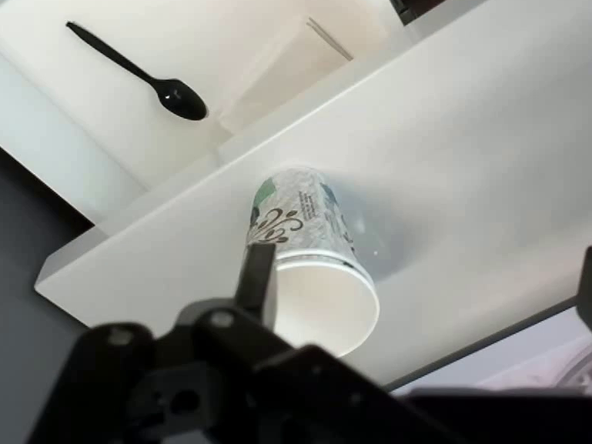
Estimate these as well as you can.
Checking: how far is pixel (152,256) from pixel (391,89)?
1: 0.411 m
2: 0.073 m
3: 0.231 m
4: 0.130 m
3

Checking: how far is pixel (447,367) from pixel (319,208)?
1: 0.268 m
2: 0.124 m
1

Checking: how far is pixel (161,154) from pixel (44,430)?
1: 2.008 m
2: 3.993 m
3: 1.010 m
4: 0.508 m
4

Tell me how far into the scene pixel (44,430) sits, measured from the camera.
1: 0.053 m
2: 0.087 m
2

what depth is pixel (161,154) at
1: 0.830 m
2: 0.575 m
2

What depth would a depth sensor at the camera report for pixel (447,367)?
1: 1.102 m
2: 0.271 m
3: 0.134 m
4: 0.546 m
4

